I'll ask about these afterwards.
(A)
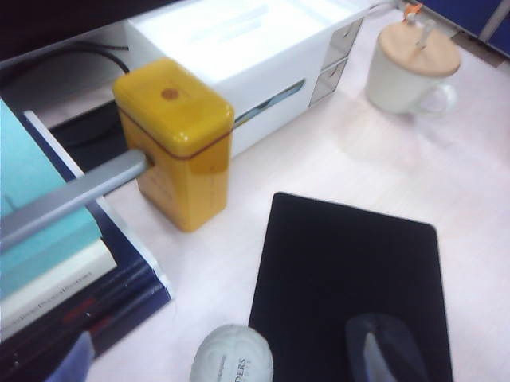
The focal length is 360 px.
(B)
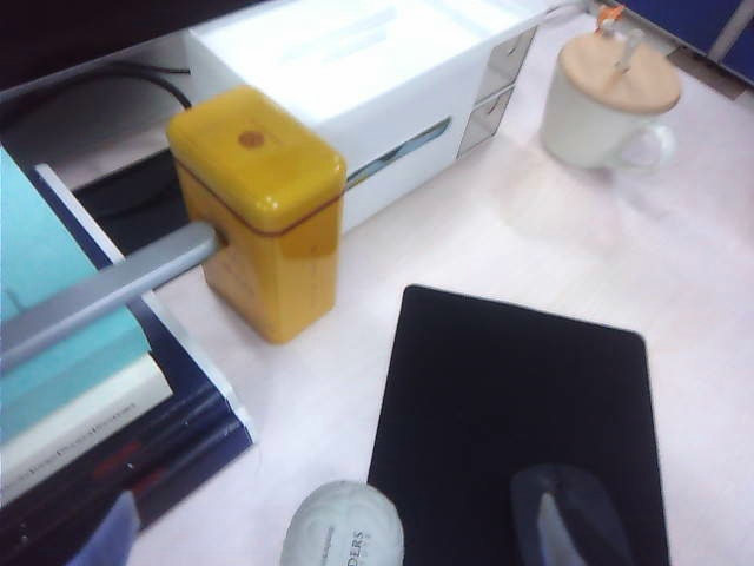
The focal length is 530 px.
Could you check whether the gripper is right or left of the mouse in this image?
Left

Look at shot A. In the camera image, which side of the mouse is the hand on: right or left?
Left

